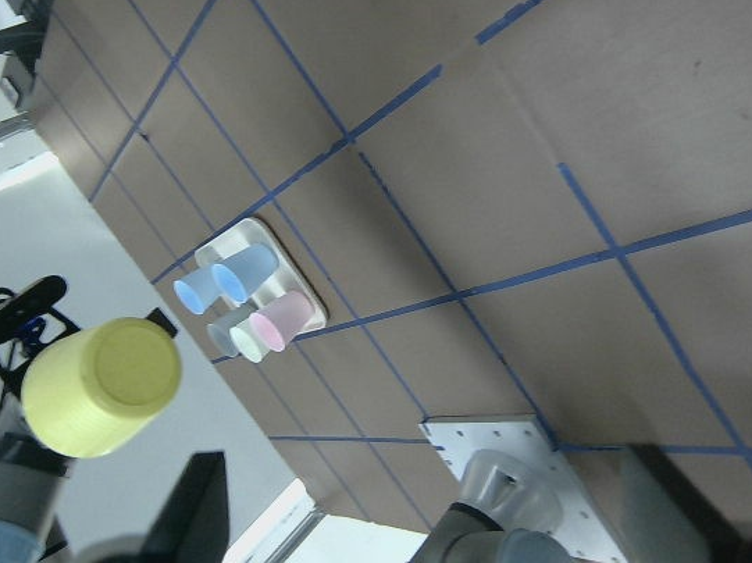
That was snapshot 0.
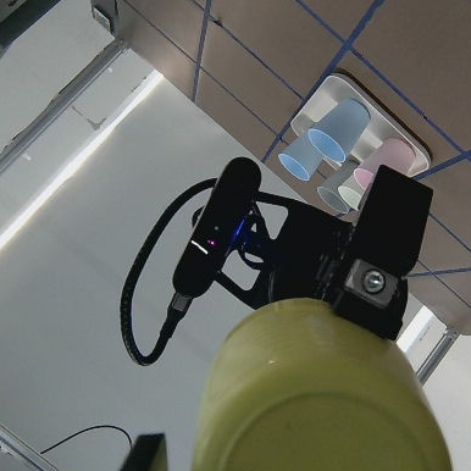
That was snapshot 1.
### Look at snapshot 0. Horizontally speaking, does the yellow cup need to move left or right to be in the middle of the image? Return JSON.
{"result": "right"}

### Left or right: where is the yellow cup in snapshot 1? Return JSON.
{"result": "right"}

